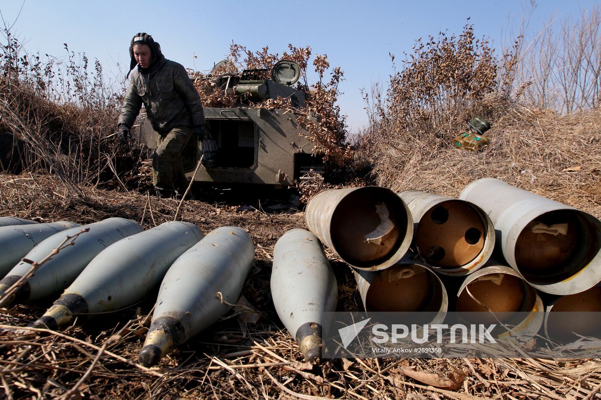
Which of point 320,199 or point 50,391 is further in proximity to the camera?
point 320,199

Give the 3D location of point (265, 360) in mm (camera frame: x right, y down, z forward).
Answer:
(-185, 840, 2004)

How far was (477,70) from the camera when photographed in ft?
24.8

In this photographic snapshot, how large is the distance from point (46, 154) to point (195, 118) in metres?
1.87

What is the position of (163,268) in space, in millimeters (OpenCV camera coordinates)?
(-886, 441, 2475)

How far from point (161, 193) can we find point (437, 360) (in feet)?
14.6

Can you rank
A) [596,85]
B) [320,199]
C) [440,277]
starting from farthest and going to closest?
[596,85]
[320,199]
[440,277]

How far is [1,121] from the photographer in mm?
5914

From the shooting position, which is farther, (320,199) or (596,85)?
(596,85)

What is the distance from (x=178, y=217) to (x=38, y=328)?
114 inches

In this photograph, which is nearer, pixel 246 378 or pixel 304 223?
pixel 246 378

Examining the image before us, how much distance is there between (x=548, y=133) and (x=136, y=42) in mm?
6134

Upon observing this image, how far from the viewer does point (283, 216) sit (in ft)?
17.9

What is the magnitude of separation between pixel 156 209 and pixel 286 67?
4.24 meters

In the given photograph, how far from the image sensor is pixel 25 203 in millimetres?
3674

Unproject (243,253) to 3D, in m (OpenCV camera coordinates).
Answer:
(-0.40, 0.37, 2.65)

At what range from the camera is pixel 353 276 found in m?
3.01

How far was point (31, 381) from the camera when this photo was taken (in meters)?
1.59

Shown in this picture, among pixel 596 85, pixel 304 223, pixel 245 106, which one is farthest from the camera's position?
pixel 596 85

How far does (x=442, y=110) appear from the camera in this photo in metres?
7.81

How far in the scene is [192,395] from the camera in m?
1.70

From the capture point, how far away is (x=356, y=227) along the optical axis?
93.2 inches

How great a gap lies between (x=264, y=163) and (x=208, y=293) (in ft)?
12.3
